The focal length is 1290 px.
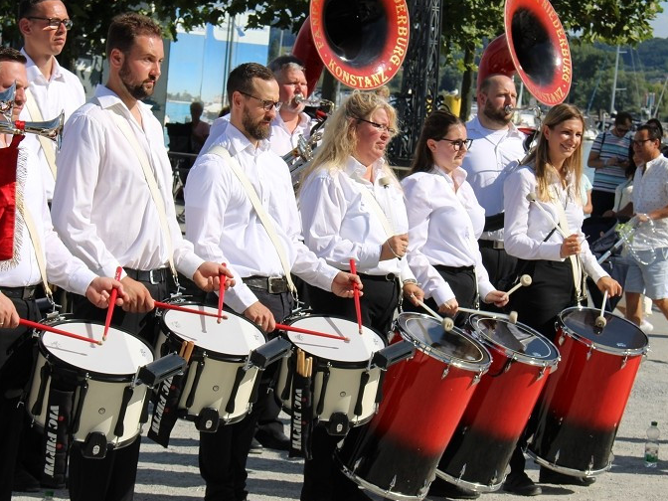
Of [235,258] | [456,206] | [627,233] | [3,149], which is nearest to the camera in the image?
[3,149]

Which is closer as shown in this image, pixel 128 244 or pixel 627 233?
pixel 128 244

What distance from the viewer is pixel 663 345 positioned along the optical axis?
11043mm

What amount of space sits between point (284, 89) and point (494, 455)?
2.98 m

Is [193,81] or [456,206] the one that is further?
[193,81]

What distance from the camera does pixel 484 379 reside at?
574 centimetres

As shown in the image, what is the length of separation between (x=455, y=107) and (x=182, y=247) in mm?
13155

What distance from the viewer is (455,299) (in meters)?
6.13

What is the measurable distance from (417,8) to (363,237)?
15.3ft

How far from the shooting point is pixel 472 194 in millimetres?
6492

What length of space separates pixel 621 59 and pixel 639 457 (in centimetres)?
6371

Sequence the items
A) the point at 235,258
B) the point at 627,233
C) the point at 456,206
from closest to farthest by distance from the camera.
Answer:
1. the point at 235,258
2. the point at 456,206
3. the point at 627,233

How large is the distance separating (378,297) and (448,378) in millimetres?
627

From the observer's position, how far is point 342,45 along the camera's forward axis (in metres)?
8.74

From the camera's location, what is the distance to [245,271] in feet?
17.3

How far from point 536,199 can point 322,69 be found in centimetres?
373

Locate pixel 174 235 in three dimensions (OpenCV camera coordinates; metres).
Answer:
(-0.61, -0.06, 4.94)

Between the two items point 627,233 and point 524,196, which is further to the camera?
point 627,233

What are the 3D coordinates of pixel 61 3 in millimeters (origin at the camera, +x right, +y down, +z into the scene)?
(-1252, -1133, 5898)

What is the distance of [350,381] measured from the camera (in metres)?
5.06

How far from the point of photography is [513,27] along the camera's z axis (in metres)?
8.90

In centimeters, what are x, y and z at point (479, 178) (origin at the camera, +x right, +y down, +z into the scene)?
(85, -42, 749)

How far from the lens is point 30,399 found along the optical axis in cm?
437
